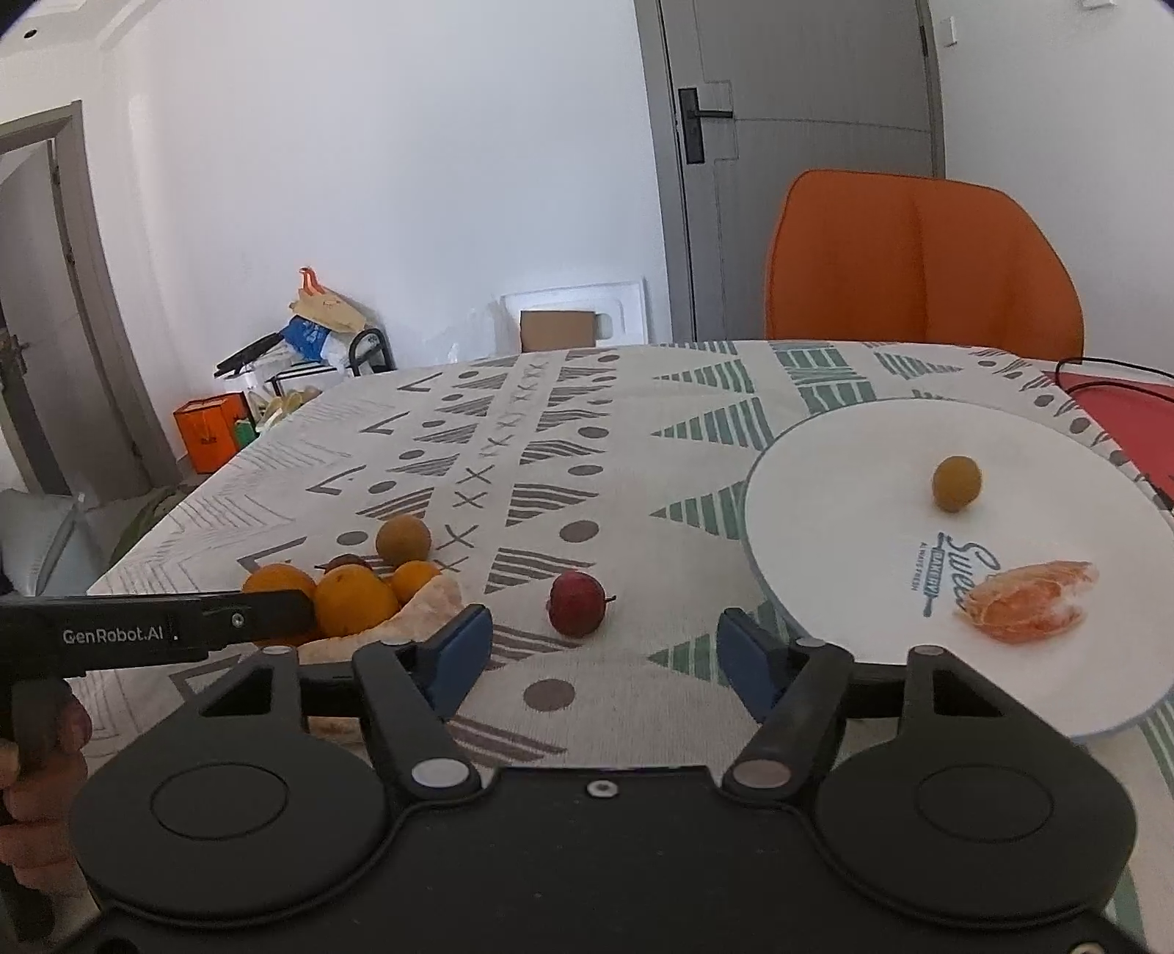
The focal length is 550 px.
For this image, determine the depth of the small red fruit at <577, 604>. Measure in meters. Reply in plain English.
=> Roughly 0.204 m from the viewpoint.
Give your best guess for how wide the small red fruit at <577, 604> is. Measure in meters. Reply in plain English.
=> Maybe 0.022 m.
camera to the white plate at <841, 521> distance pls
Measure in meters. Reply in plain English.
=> Estimated at 0.224 m.
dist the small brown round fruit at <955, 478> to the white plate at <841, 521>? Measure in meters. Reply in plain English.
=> 0.064 m
